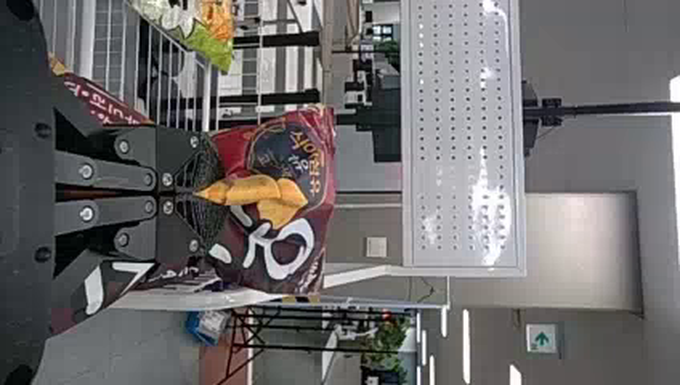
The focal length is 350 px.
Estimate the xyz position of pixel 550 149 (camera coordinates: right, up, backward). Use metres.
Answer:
(1.653, 0.330, -2.782)

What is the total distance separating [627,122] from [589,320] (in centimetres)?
135.6

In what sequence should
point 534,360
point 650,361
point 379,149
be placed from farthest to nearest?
point 534,360, point 650,361, point 379,149

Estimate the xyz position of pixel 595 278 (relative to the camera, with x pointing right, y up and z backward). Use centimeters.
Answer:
(148.4, -51.8, -204.4)

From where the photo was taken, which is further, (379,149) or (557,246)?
(557,246)

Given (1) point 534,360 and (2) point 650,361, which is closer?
(2) point 650,361

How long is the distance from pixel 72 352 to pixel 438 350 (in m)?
2.950

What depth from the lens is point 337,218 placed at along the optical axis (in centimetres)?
226.6

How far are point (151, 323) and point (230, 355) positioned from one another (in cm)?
91.8

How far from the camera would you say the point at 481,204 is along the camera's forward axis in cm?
56.1

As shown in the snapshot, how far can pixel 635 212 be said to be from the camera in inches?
80.97

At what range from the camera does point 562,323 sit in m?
2.698

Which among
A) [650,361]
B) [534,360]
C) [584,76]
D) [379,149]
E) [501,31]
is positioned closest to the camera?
[501,31]

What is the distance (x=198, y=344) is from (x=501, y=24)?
2.486 m

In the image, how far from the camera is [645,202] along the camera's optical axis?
2000 millimetres

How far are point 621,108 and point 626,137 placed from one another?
3.404 ft

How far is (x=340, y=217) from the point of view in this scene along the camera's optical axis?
2.264 meters

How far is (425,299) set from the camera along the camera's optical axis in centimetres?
199.7

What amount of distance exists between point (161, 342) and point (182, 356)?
250 millimetres

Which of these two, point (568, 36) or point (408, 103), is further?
point (568, 36)

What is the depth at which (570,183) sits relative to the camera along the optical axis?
2695 millimetres

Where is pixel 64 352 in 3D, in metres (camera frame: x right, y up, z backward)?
(-1.126, -0.647, -1.387)

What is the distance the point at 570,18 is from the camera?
284.3cm
